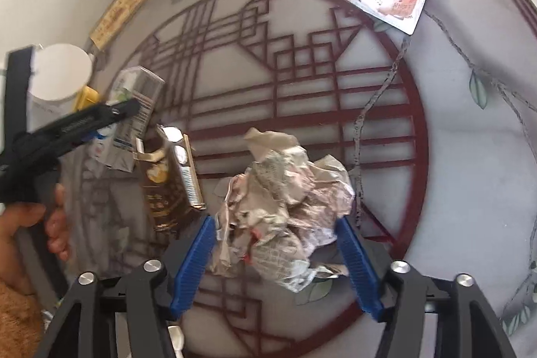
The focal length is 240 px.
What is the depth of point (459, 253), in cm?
11.3
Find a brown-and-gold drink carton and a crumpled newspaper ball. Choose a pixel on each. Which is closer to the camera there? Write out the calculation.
Brown-and-gold drink carton: at (171, 186), depth ~ 18.6 cm
Crumpled newspaper ball: at (286, 205), depth ~ 12.1 cm
Compare the depths: 12.1 < 18.6
Closer: crumpled newspaper ball
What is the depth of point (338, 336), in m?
0.13
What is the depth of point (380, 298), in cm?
6.3
